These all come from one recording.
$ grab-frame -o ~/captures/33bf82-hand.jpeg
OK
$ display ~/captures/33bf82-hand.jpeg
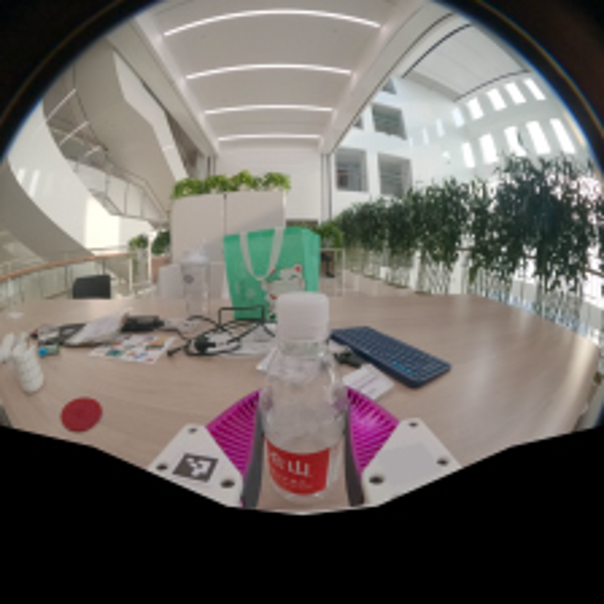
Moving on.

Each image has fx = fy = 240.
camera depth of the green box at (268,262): 61 centimetres
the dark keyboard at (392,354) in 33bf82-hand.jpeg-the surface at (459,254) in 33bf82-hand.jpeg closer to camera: The dark keyboard at (392,354) in 33bf82-hand.jpeg
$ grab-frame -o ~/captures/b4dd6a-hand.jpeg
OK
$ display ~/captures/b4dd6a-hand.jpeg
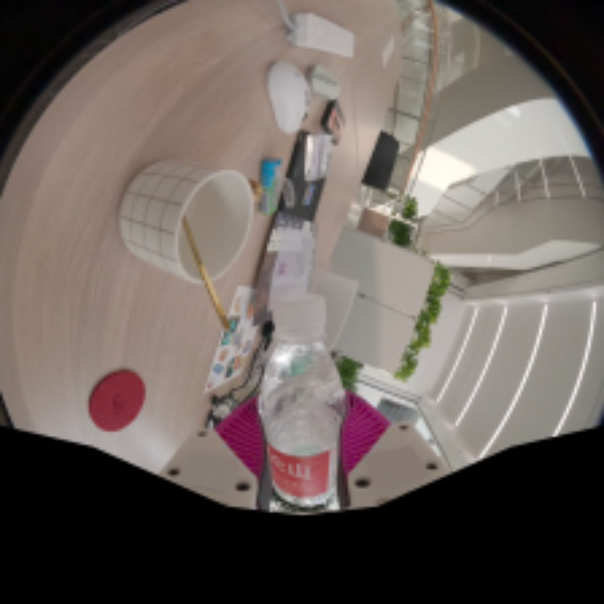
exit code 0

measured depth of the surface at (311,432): 11 centimetres
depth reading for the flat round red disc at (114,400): 17 centimetres
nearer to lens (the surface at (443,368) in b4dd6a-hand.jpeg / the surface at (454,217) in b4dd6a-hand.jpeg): The surface at (454,217) in b4dd6a-hand.jpeg
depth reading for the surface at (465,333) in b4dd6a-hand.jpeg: 694 centimetres
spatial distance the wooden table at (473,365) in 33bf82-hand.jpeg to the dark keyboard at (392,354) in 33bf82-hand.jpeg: 18 centimetres
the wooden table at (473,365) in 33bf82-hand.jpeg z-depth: 36 centimetres
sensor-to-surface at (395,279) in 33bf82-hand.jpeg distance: 385 centimetres
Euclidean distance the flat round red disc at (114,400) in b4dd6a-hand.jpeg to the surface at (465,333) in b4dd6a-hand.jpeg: 911 centimetres
